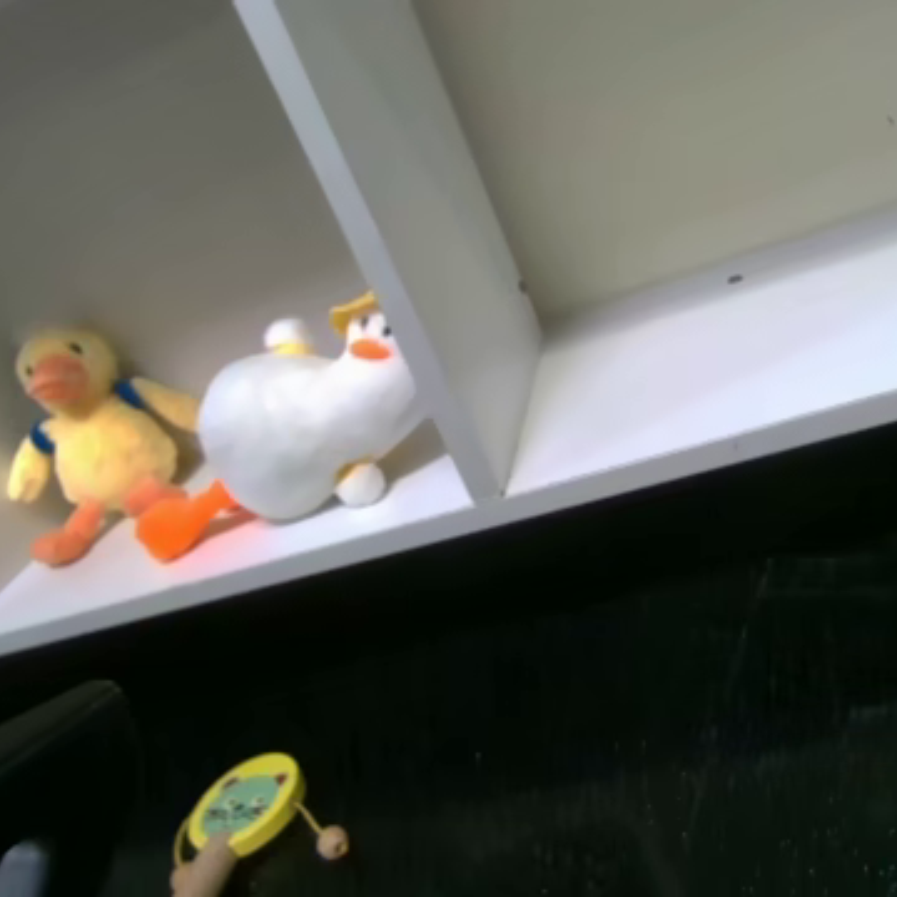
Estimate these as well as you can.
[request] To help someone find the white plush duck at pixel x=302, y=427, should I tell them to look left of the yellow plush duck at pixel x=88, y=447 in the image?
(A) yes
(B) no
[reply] (B)
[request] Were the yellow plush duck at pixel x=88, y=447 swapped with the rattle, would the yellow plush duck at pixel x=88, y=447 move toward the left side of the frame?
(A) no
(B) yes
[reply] (A)
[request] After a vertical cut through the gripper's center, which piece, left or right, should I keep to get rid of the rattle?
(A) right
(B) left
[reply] (A)
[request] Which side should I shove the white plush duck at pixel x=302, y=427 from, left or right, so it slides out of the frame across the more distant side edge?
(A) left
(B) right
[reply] (A)
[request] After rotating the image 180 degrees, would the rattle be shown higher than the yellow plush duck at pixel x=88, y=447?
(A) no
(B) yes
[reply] (B)
